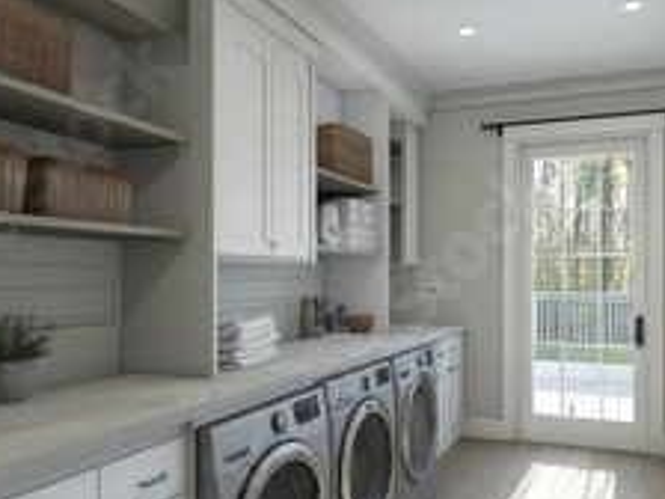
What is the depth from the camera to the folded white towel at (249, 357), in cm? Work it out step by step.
Edge pixels: (218, 362), (279, 353)
True size parallel to the image plane ≈ 24.3 cm
Apparent size = √((279 − 218)² + (362 − 353)²) = 62 px
Focal length ≈ 600 px
Depth = focal length × true size / apparent size = 600 × 24.3 / 62 = 235.2 cm
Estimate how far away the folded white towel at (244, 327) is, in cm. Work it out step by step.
Edge pixels: (217, 334), (277, 324)
True size parallel to the image plane ≈ 23.5 cm
Apparent size = √((277 − 217)² + (334 − 324)²) = 61 px
Depth = focal length × true size / apparent size = 600 × 23.5 / 61 = 231.1 cm
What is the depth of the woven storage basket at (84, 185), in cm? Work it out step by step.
Edge pixels: (25, 183), (132, 196)
True size parallel to the image plane ≈ 32.9 cm
Apparent size = √((132 − 25)² + (196 − 183)²) = 108 px
Depth = focal length × true size / apparent size = 600 × 32.9 / 108 = 182.8 cm
